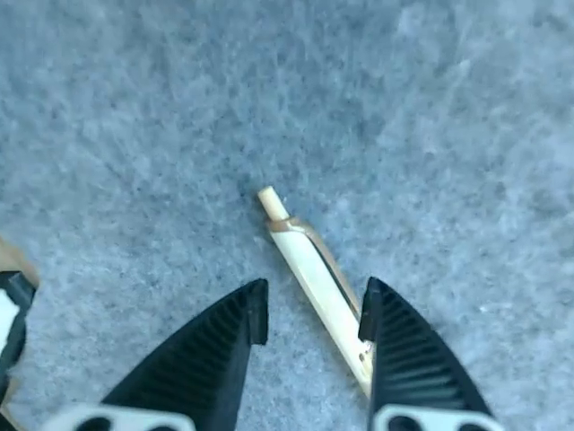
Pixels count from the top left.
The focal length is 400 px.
**Question:** Compared with the cream pen at x=309, y=266, is the spot at pixel x=283, y=415 closer to the camera?
A) No B) Yes
**Answer:** A

**Question:** I'd like the distance from the camera to the spot at pixel x=35, y=201.
A) 63.6 centimeters B) 13.4 centimeters C) 29.2 centimeters D) 6.2 centimeters
**Answer:** B

**Question:** What's the distance from my viewpoint to the spot at pixel x=145, y=234?
A) 27.7 centimeters B) 13.7 centimeters
**Answer:** B

**Question:** Measure how far the spot at pixel x=35, y=201 and the cream pen at x=309, y=266 are from each other.
A) 9.3 centimeters B) 2.0 centimeters C) 20.1 centimeters D) 4.3 centimeters
**Answer:** A

**Question:** For the log: distance between the spot at pixel x=145, y=234 and the spot at pixel x=283, y=415?
A) 15.8 centimeters B) 8.7 centimeters C) 28.7 centimeters D) 4.8 centimeters
**Answer:** B

